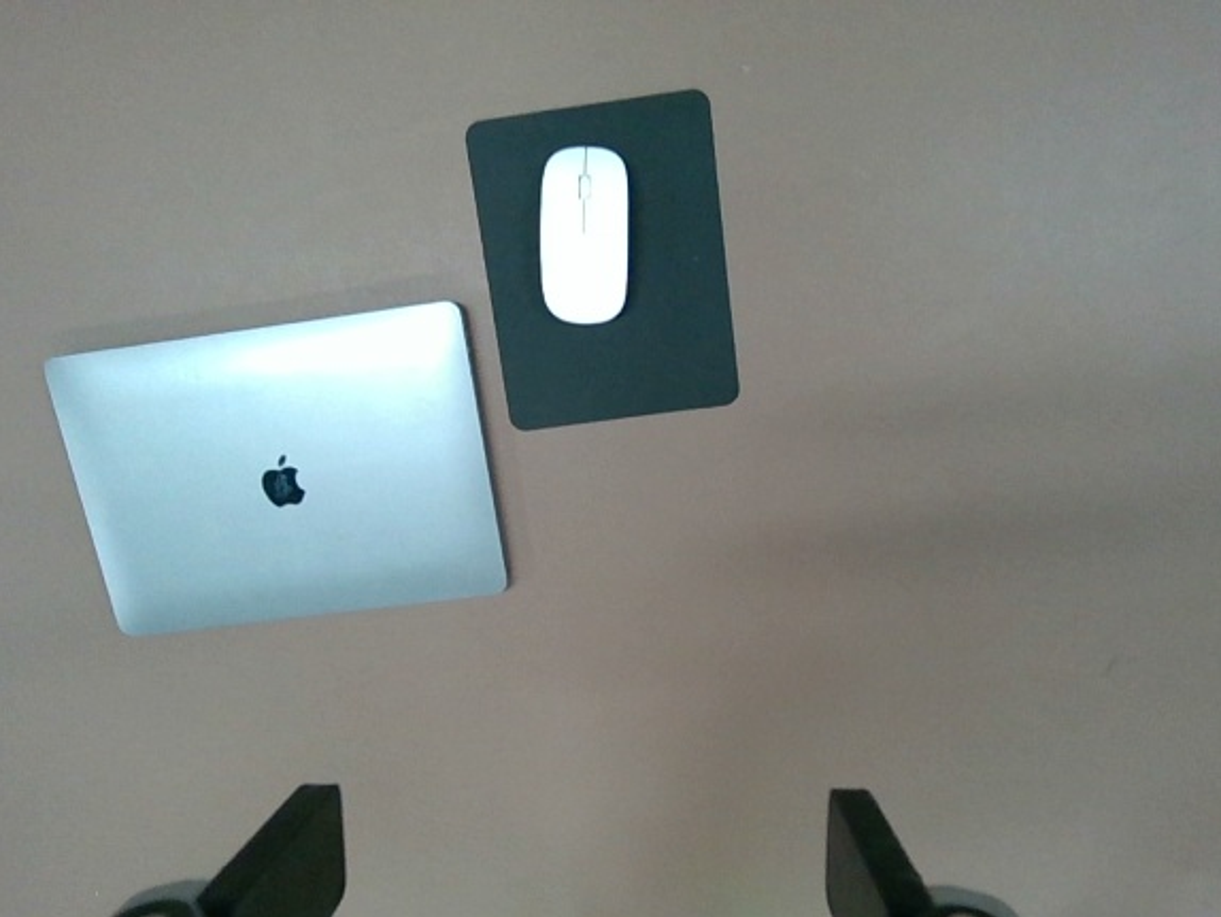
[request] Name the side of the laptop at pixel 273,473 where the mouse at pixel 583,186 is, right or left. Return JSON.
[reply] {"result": "right"}
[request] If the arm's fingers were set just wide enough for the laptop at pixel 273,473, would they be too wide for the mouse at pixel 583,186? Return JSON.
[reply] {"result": "yes"}
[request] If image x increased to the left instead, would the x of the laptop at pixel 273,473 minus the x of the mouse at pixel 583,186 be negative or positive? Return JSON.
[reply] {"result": "positive"}
